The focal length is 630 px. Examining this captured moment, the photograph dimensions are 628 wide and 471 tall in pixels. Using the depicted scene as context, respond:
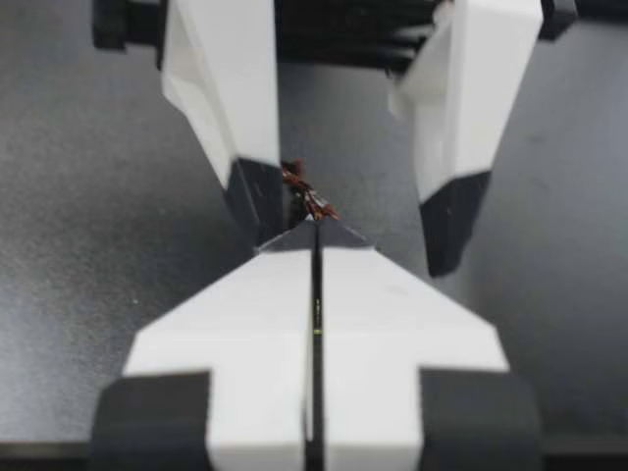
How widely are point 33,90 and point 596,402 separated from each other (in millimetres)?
416

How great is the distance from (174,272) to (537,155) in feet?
0.905

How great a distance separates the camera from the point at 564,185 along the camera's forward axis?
0.449m

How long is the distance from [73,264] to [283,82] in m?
0.204

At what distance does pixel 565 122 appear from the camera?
48.3 cm

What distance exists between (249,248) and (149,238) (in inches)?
2.42

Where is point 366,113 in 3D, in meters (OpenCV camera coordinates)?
(0.041, -0.097, 0.462)

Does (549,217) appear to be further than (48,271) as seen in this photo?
Yes

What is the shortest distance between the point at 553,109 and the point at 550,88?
23 millimetres

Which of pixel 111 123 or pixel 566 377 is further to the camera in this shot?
pixel 111 123

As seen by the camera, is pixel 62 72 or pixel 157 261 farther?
pixel 62 72

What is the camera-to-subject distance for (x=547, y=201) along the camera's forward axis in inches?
17.31

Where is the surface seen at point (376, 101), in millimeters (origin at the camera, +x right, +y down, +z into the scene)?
(49, -107, 469)

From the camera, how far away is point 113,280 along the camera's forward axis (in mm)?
367

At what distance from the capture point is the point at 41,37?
46.0cm

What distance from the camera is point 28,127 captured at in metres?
0.417

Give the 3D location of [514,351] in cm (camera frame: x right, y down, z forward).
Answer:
(12.2, 6.5, 37.6)

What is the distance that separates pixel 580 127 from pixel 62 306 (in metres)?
0.393

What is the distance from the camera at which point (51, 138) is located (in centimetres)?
41.4

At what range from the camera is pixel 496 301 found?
39.2 centimetres

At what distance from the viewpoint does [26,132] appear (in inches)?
16.30
